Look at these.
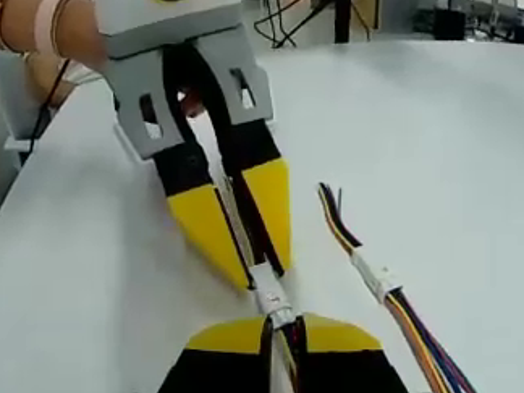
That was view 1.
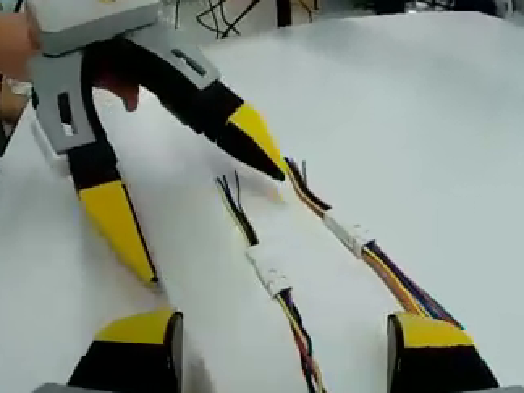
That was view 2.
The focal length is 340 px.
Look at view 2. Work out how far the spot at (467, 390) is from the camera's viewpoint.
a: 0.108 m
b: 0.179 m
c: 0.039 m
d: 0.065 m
d

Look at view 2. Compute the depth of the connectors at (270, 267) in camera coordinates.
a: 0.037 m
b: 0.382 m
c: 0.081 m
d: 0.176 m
d

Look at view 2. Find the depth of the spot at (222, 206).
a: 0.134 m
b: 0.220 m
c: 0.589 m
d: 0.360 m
b

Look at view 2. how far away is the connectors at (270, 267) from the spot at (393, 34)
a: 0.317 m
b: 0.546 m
b

